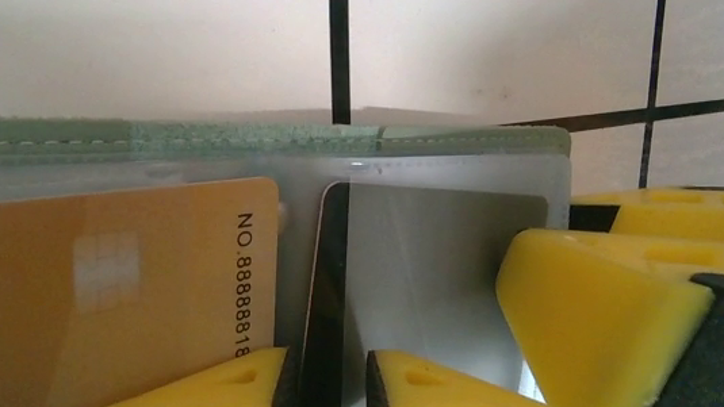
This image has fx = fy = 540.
If tape were laid horizontally from the left edge of the picture, which would it reach using less tape, the orange card at [58, 310] or the pale grey card at [436, 256]?
A: the pale grey card
B: the orange card
-> B
Split the photo with one vertical cut so the orange card at [58, 310] and the pale grey card at [436, 256] land in different parts: is the pale grey card at [436, 256] in the right or left part?
A: left
B: right
-> B
Which wording, closer to or farther from, turns 'the pale grey card at [436, 256] is ___ the lens than the orange card at [58, 310]' into a correct statement?
A: closer to
B: farther from
-> B
